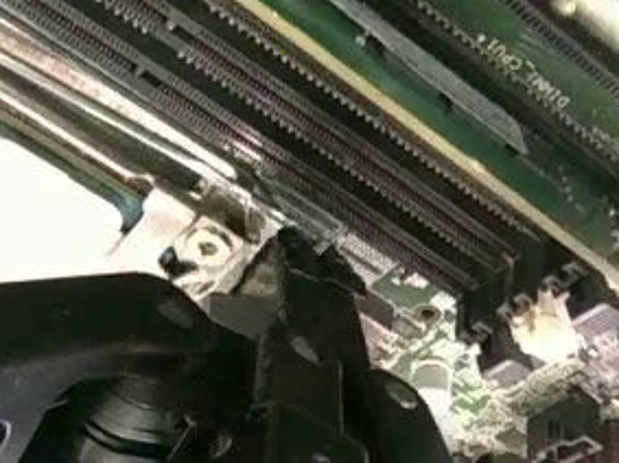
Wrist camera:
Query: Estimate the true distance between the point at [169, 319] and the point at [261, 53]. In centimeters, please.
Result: 4.8 cm
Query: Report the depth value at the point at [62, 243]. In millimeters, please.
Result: 163 mm
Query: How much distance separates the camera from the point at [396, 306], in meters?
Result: 0.174 m
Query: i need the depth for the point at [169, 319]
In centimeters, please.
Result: 11.3 cm
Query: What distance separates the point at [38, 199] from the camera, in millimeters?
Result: 156 mm
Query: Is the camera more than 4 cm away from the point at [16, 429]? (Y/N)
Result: Y
